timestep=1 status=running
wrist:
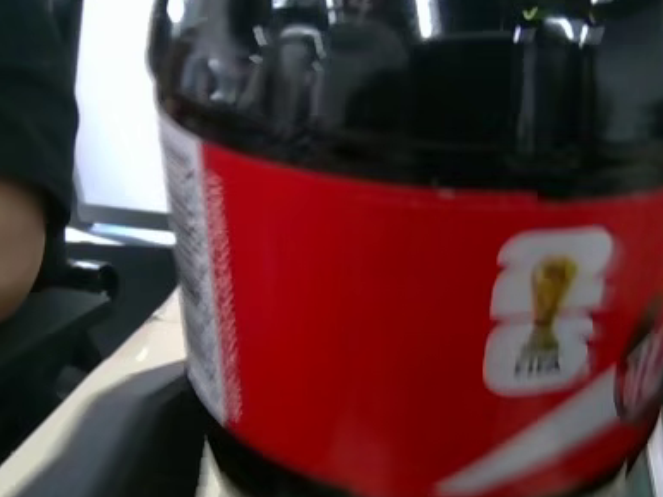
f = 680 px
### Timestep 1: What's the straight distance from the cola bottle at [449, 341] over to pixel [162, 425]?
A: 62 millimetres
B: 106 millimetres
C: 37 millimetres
C

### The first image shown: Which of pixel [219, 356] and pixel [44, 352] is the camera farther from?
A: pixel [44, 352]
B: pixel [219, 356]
A

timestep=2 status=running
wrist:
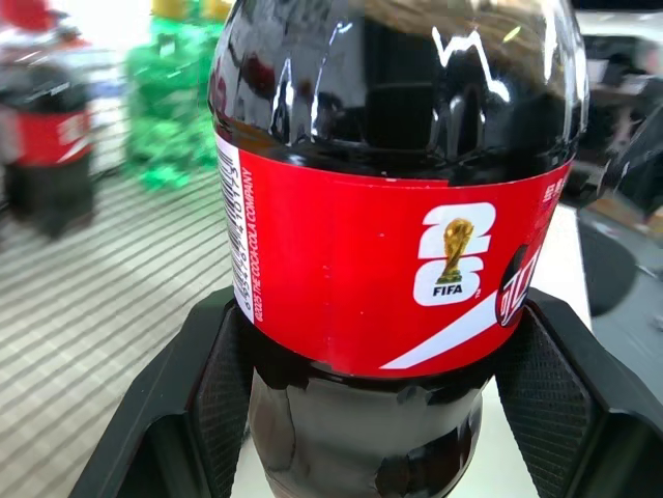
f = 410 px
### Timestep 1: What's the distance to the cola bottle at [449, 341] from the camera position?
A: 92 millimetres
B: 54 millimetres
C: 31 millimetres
B

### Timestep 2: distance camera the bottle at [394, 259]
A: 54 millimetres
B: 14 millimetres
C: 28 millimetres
A

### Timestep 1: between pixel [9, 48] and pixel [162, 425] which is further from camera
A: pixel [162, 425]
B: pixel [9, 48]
B

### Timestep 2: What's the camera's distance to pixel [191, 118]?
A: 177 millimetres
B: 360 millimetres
B

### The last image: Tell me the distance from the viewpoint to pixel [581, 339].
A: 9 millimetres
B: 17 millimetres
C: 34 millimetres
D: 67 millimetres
D

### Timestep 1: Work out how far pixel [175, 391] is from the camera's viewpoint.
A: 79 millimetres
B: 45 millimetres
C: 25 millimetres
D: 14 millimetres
A

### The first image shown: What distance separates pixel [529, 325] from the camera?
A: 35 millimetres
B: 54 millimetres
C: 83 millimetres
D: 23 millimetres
B

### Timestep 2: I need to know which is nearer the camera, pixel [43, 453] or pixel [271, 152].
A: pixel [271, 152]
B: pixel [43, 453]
A

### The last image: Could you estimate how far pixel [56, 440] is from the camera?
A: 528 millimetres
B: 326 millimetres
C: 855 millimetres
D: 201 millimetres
D

